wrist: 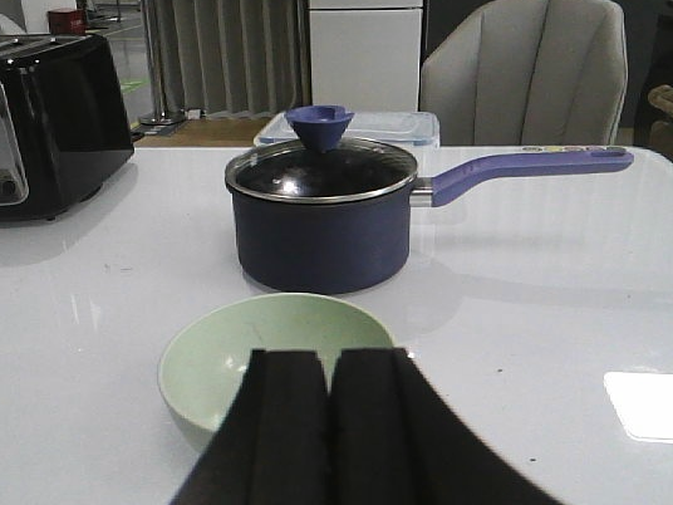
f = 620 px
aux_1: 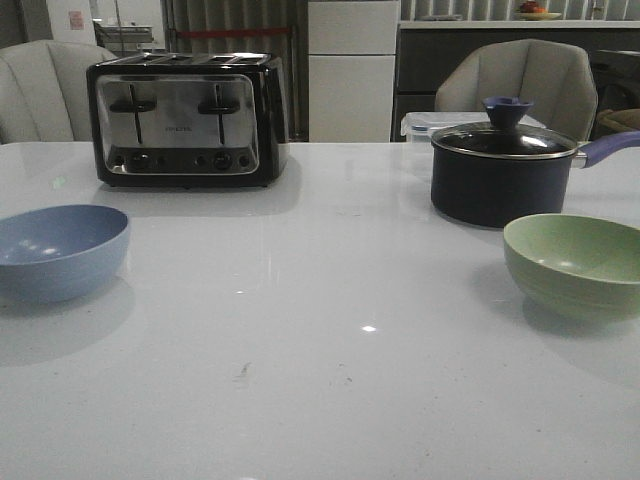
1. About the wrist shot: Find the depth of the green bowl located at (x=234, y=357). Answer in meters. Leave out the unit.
0.414
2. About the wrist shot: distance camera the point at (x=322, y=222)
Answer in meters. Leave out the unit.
0.486
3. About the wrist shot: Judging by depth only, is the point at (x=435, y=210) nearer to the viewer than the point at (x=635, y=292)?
No
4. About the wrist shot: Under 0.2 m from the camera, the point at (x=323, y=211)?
No
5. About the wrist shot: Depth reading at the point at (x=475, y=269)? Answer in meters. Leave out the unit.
0.563
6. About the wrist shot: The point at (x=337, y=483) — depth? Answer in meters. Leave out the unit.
0.086
